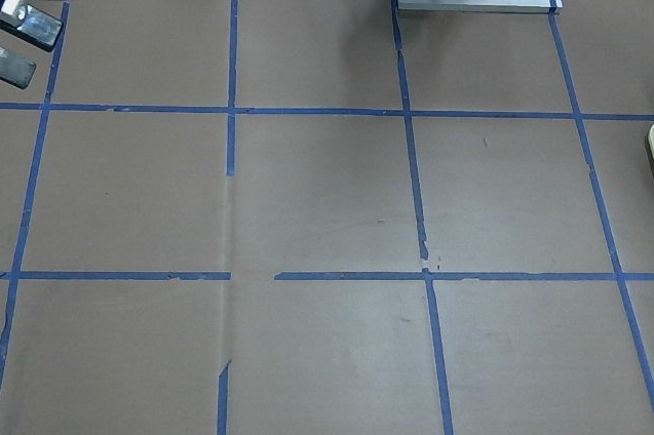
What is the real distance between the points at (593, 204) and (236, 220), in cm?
46.1
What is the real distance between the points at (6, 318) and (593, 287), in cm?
69.1
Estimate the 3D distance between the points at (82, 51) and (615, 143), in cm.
74.7
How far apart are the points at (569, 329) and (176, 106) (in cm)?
56.8
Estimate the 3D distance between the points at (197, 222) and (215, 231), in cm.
2.6
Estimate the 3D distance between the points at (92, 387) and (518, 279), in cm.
51.2
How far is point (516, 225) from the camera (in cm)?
90.4
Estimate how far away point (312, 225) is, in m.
0.890
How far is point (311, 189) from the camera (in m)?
0.911
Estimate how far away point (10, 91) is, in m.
0.967
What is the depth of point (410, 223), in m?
0.899
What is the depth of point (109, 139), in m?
0.940
